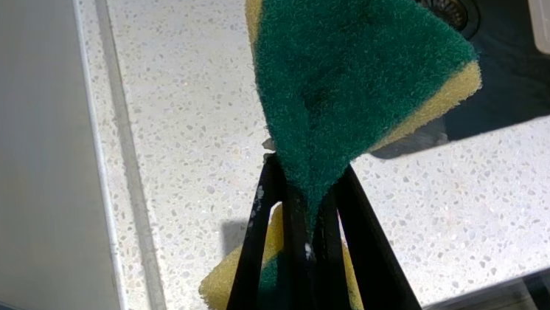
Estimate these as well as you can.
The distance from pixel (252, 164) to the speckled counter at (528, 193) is 0.186 metres.
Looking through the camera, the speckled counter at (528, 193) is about 0.320 metres away.
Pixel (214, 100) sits 0.364 metres from the camera.
